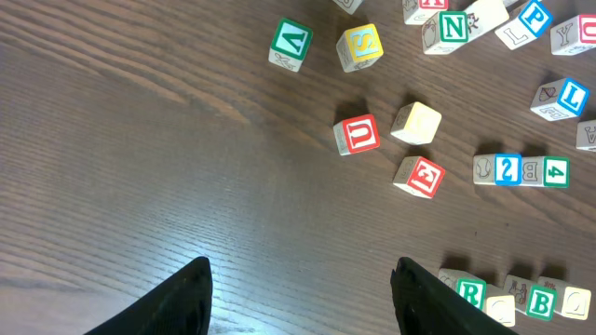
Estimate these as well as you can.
<question>The yellow-faced cube located at (416, 122) width? No need to be exact. Write numbers in words.</question>
<answer>Four centimetres.</answer>
